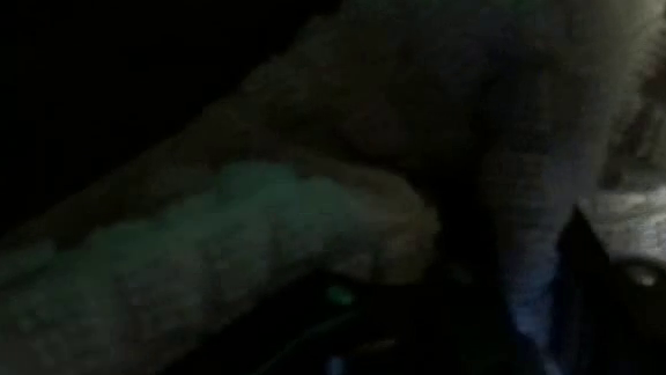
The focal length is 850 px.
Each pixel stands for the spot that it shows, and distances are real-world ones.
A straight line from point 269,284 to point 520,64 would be 0.053 m long.
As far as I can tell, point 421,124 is 0.146 m from the camera.
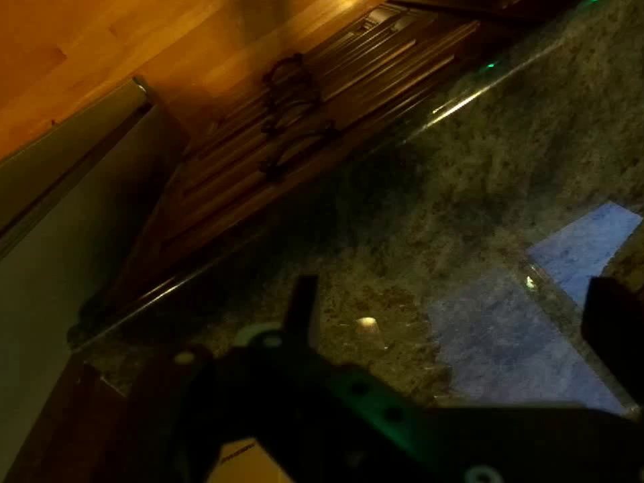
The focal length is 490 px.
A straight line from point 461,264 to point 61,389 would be 0.425 m long.
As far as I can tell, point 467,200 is 0.452 m from the camera.
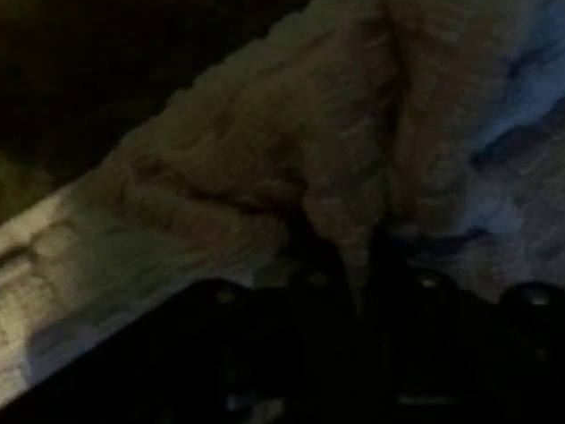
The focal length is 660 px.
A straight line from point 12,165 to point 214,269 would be 0.082 m long.
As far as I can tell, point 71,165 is 0.185 m from the camera.
